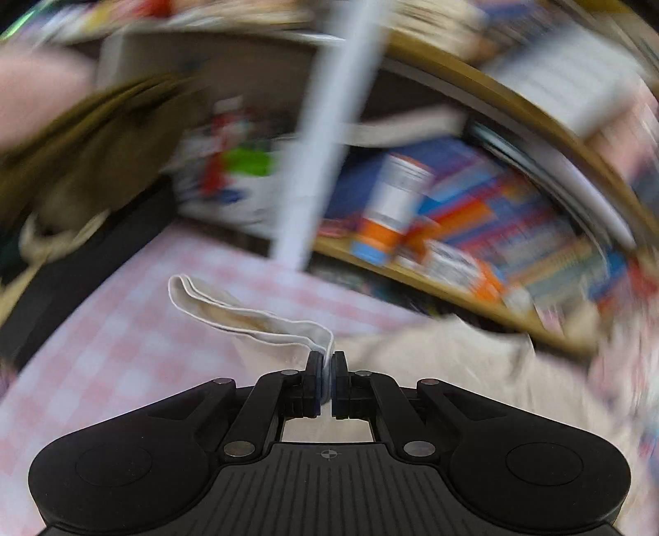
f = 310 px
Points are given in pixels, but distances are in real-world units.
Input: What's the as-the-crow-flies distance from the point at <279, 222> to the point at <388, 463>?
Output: approx. 0.348 metres
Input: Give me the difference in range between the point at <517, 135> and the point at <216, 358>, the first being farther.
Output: approx. 0.077 metres
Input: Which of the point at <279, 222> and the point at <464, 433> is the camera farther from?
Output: the point at <279, 222>
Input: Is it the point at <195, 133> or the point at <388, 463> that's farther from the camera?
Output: the point at <195, 133>
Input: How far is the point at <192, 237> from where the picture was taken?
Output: approx. 0.377 metres
